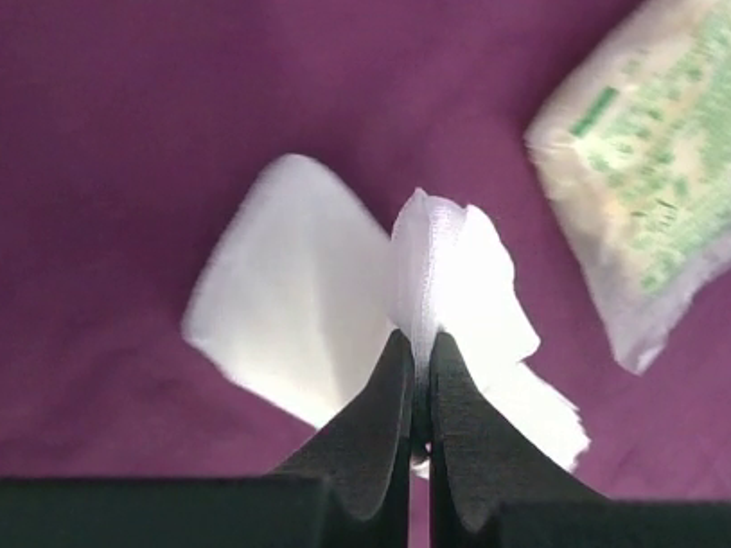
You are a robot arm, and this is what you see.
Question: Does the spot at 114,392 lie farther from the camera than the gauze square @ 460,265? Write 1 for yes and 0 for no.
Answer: 1

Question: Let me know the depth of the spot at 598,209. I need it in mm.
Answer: 208 mm

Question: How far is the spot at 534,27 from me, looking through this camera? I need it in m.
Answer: 0.192 m

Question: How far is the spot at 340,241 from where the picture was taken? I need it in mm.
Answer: 171 mm

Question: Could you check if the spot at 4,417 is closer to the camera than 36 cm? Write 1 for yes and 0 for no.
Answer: 1

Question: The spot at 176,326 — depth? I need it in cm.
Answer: 16.7 cm

